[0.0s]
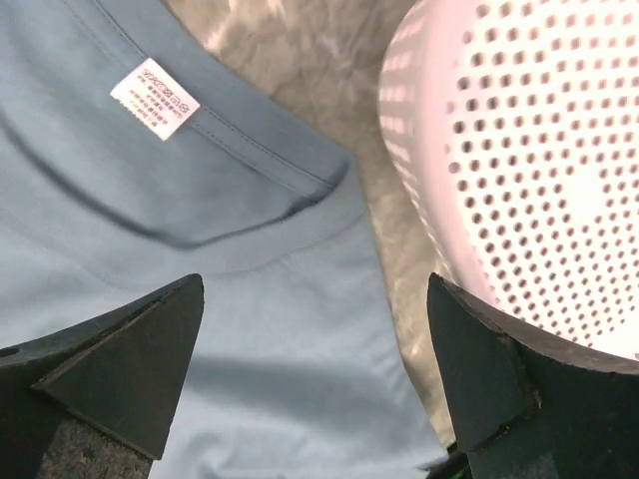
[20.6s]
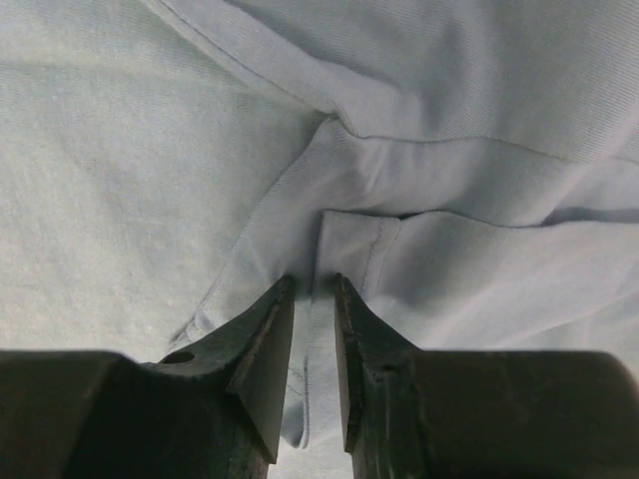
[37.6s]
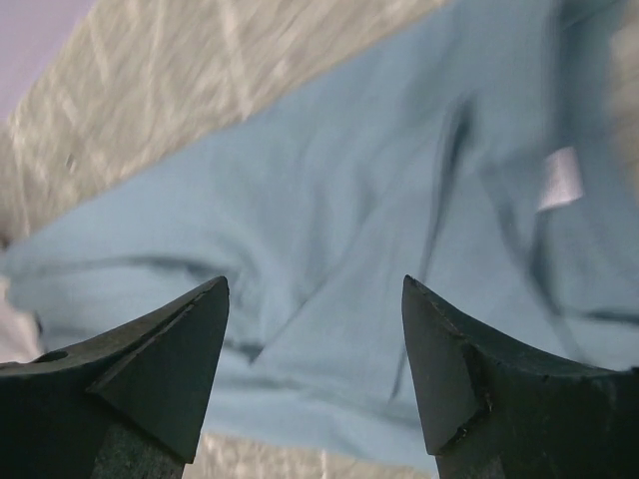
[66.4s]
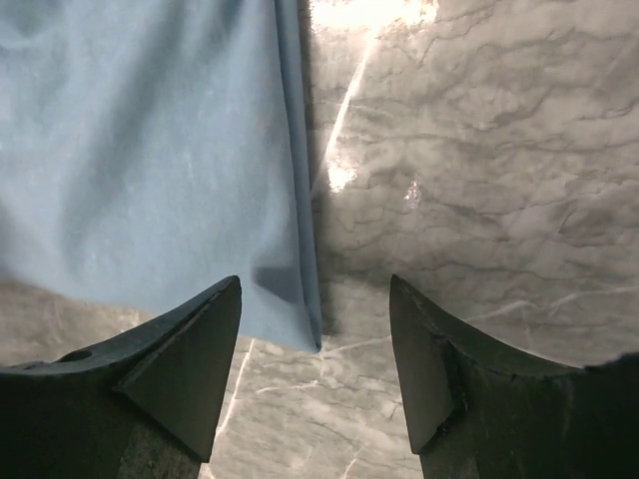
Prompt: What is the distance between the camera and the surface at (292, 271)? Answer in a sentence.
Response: The surface at (292, 271) sits about 156 mm away.

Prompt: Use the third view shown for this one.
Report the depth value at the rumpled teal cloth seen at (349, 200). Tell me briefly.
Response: 250 mm.

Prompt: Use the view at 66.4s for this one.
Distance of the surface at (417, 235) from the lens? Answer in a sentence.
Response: The camera is 138 mm from the surface at (417, 235).

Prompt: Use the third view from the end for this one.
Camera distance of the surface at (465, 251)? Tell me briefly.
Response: Depth: 136 mm.

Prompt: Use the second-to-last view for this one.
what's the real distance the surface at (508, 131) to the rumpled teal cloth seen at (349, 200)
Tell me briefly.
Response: approx 99 mm

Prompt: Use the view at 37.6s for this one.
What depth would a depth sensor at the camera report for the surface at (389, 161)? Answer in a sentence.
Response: I'd estimate 230 mm.

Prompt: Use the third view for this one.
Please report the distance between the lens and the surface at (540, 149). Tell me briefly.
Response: 190 mm, roughly.

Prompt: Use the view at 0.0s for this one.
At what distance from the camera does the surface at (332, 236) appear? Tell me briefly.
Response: About 208 mm from the camera.

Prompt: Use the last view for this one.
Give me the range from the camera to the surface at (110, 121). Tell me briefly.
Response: 160 mm, roughly.

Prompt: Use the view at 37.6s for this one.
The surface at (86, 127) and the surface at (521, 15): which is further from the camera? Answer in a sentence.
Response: The surface at (86, 127) is deeper.

